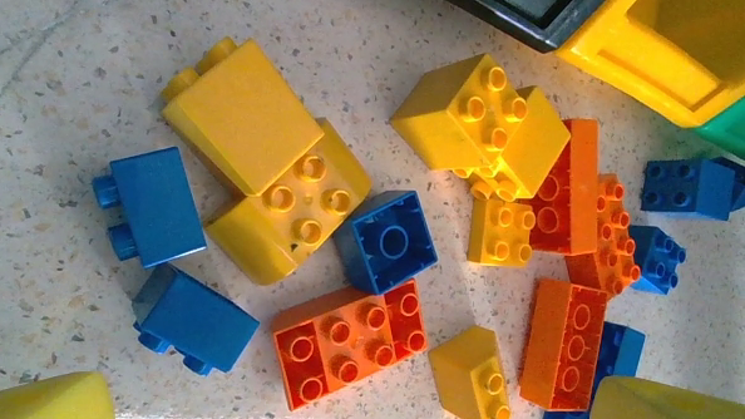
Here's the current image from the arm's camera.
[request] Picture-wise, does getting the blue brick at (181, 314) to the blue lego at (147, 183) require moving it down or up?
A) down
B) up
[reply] B
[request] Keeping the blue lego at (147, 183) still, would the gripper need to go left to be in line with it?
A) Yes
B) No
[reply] A
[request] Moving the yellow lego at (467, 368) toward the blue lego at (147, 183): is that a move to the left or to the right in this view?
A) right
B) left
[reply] B
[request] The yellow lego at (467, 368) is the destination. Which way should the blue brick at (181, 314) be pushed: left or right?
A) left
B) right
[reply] B
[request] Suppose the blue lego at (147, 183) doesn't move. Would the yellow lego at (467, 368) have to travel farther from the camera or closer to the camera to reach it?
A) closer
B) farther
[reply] A
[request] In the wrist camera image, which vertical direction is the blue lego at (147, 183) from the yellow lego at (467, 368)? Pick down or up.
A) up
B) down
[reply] A
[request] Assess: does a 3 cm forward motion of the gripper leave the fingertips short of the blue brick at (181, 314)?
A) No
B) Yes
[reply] B
